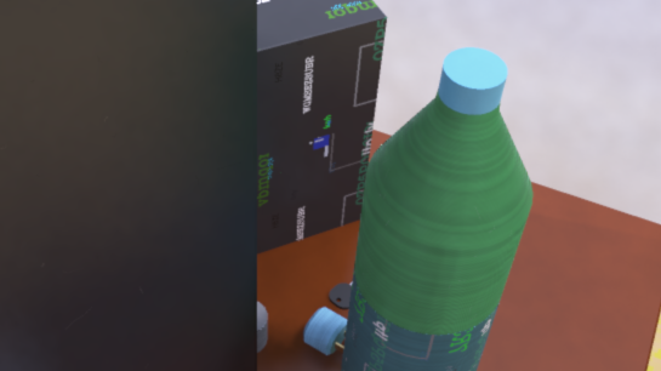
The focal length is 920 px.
Give the depth of the plug at pixel (325, 331) relative to the camera. No need to be exact. Answer: Approx. 67 cm.
Estimate depth: the bottle at pixel (432, 262). No need to be exact. Answer: Approx. 47 cm.
Camera distance of the point at (397, 361)? No need to be exact. Answer: Approx. 54 cm.
I'm checking: the point at (335, 327) further than 30 cm from the camera? Reply YES or NO. Answer: YES.
Please tell me the depth of the point at (645, 280) as seen from the camera. No need to be exact. Answer: Approx. 75 cm.
Depth to the point at (368, 114), please. No need to be exact. Answer: Approx. 69 cm.
Determine the distance from the bottle at pixel (432, 262) to the plug at pixel (325, 331). No need to be exact. Answer: Approx. 22 cm.
